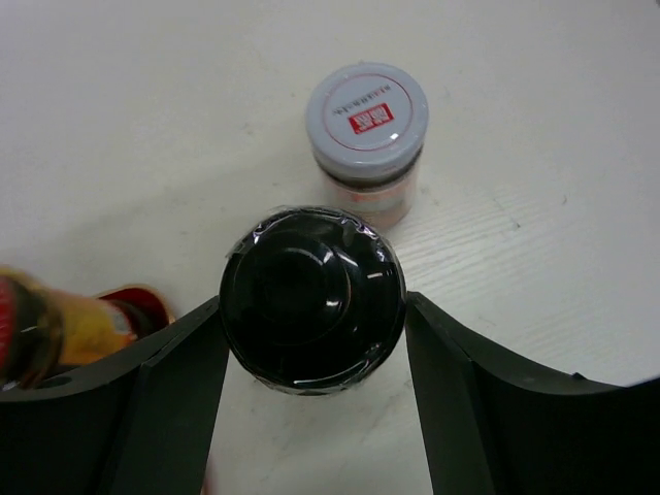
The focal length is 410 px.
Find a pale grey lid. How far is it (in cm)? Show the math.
Location: (367, 112)
Edge pixels: (306, 121), (427, 121)
Size in pixels = 427 − 306 = 121 px
Real size ≈ 6.0 cm
Depth = focal length × real size ÷ size in pixels = 410 × 6.0 ÷ 121 = 20.3 cm
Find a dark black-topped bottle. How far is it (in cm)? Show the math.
Location: (312, 288)
Edge pixels: (312, 207), (312, 394)
Size in pixels = 394 − 207 = 187 px
Real size ≈ 5.8 cm
Depth = focal length × real size ÷ size in pixels = 410 × 5.8 ÷ 187 = 12.7 cm
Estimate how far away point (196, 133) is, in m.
0.321
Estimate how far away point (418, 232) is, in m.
0.279
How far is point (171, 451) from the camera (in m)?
0.091
